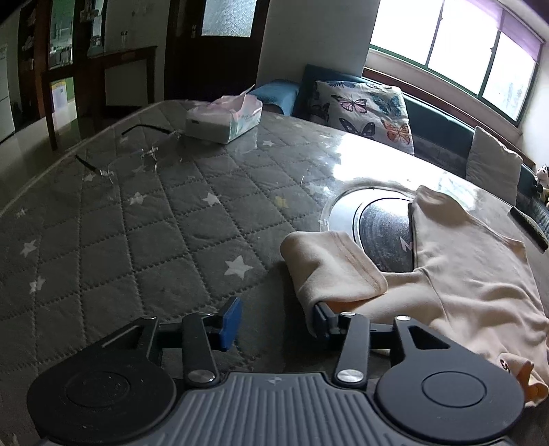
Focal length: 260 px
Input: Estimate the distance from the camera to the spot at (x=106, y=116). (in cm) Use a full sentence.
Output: Measured from the camera, the spot at (x=106, y=116) is 201.6 centimeters away.
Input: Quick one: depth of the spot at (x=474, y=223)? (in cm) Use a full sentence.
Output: Measured from the camera, the spot at (x=474, y=223) is 34.7 centimeters away.
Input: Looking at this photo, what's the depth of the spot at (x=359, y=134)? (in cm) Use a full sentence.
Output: The camera depth at the spot at (x=359, y=134) is 130.4 centimeters.
